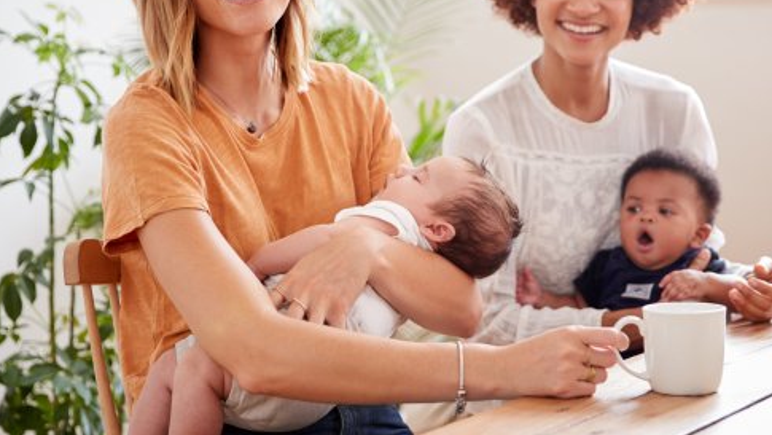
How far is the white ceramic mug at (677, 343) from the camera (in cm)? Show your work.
Opposite edges: (615, 355), (725, 354)
Real span ≈ 13.4 cm
Span in the image = sqrt((725 - 615)^2 + (355 - 354)^2) = 110 px
Focal length ≈ 1270 px
Depth = focal length * real span / span in the image = 1270 * 13.4 / 110 = 154.7 cm
